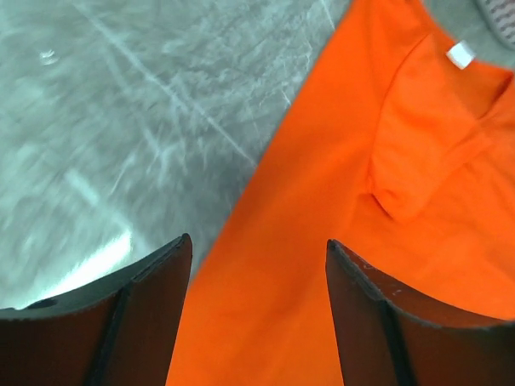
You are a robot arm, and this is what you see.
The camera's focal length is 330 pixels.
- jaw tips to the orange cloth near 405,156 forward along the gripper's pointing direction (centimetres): 16.3
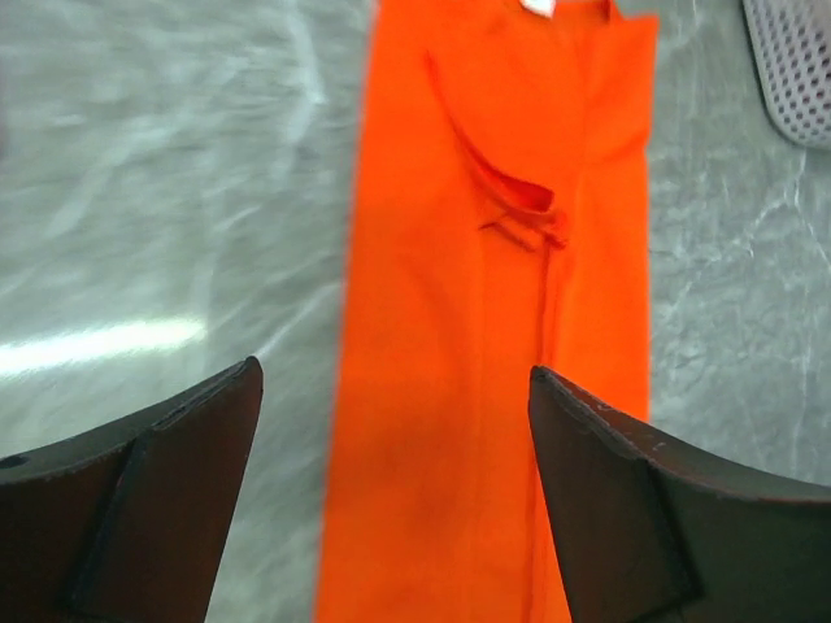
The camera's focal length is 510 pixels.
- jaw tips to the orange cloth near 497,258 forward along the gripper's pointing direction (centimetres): 18.2
